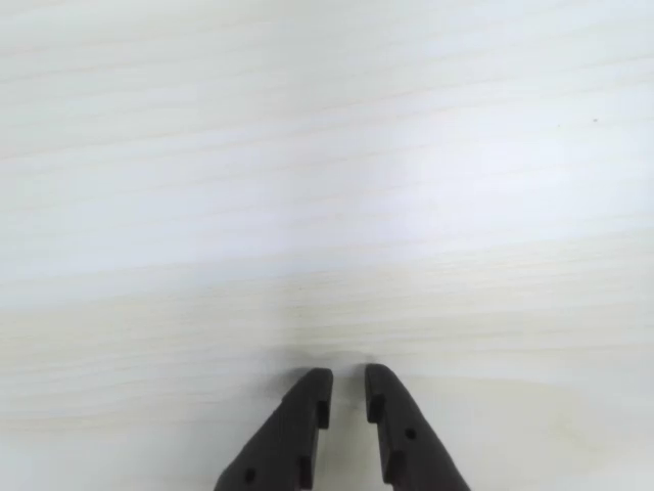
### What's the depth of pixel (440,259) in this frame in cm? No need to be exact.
12 centimeters

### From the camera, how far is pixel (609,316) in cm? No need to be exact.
12 centimeters

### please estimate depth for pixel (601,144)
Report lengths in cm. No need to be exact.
12 centimeters

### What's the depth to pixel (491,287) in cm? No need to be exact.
12 centimeters

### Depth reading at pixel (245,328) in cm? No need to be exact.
13 centimeters

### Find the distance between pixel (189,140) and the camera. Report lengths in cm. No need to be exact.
13 centimeters

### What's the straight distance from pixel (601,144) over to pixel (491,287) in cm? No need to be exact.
6 centimeters

